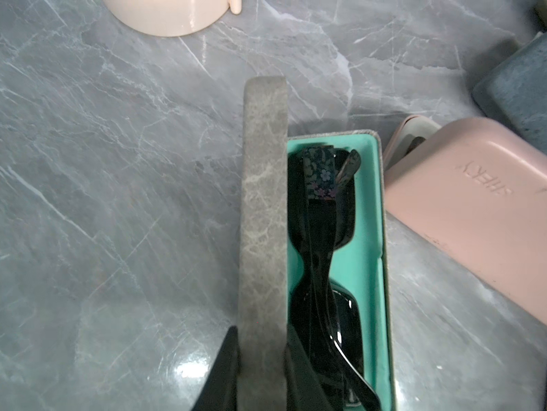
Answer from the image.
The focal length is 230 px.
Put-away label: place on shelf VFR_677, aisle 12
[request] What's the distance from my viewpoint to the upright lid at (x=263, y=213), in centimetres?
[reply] 8.4 centimeters, roughly.
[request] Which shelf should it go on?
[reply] Shelf VFR_677
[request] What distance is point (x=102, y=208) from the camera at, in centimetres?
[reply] 16.5 centimeters from the camera.
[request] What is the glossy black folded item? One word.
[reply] Sunglasses
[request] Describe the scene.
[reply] An open case with a marbled grey lid and a bright lining sits on a grey marbled surface, with a dark item inside. A pink case lies to its right, with part of a blue-grey object beyond it. A peach-coloured object is partly visible at the top edge.
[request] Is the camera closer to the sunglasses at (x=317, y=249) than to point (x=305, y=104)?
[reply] Yes.
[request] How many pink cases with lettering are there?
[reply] Just one
